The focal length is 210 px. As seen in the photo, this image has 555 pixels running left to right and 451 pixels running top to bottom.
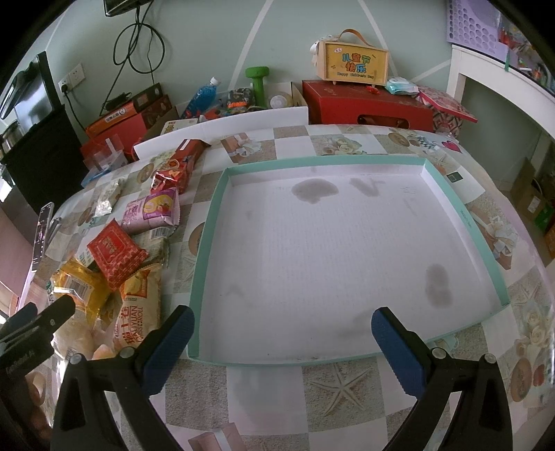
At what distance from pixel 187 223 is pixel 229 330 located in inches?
5.92

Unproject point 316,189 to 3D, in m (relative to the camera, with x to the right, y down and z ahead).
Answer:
(0.045, -0.069, 0.258)

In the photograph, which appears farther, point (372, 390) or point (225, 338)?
point (225, 338)

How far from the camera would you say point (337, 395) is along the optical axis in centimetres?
13.1

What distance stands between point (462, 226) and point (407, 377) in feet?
0.724

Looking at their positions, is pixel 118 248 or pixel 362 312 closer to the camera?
pixel 362 312

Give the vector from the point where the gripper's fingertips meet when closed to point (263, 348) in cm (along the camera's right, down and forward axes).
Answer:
(-1.5, 4.7, 2.9)

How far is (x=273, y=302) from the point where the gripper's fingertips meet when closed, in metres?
0.054

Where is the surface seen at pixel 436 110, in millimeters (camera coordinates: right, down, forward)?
(459, -396, 406)

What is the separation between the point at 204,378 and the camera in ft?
0.480

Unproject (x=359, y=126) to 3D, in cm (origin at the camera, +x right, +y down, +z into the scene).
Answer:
(15.4, -23.3, 35.5)

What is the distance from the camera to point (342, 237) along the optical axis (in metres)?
0.212

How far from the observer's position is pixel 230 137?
35.9 cm

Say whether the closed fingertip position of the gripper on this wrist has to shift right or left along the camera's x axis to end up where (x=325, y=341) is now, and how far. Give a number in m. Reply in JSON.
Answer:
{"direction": "right", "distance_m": 0.034}

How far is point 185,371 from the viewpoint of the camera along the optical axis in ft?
0.491

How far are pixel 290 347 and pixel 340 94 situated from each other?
531 millimetres

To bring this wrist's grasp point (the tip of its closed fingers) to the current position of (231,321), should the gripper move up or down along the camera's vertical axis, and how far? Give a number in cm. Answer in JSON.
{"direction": "down", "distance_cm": 3.0}

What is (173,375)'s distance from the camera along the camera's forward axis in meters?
0.147

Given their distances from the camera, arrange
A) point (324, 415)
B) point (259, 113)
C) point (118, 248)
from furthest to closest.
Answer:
point (259, 113)
point (118, 248)
point (324, 415)

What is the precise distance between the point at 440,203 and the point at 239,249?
0.263m

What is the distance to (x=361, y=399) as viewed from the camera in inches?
4.94

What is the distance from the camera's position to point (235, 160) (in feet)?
1.050

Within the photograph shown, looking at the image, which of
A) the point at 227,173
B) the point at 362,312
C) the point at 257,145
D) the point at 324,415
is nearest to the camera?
the point at 324,415

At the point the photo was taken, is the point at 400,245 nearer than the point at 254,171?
Yes

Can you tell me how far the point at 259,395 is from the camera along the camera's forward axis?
137 millimetres

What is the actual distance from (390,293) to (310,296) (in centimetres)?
7.3

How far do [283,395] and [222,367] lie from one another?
2.18 inches
